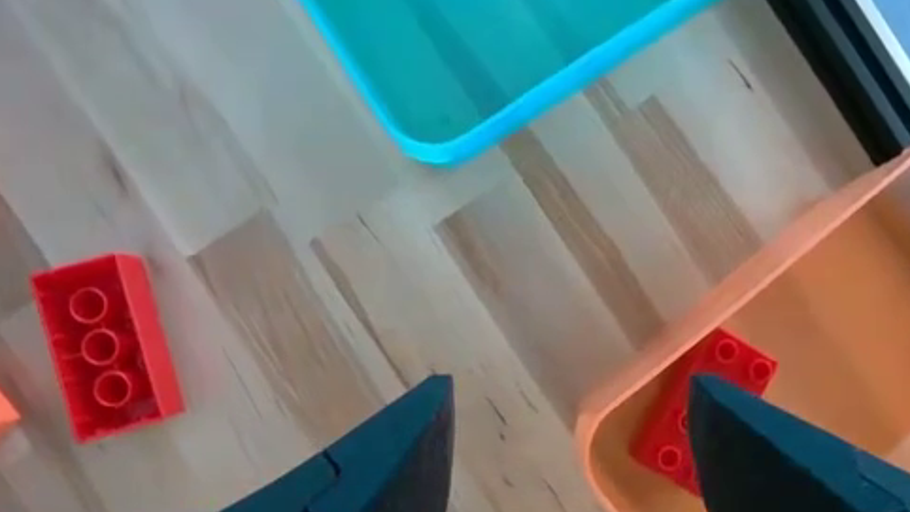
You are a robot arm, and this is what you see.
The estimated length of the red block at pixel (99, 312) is 0.064 m.
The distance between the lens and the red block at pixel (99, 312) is 0.228 m.
